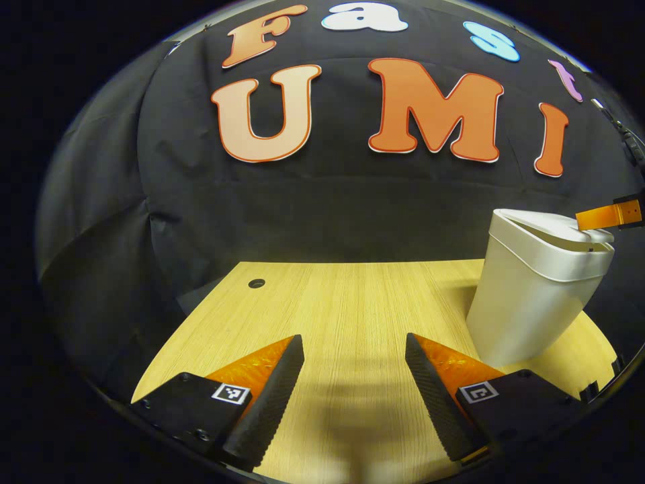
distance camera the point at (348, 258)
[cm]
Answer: about 40.7 centimetres
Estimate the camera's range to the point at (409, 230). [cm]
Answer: about 35.2 centimetres
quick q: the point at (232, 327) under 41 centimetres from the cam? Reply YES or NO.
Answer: YES
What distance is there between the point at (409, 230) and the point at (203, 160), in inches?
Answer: about 16.2 inches
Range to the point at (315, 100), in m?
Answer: about 0.256 metres
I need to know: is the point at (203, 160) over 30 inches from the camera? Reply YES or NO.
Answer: NO
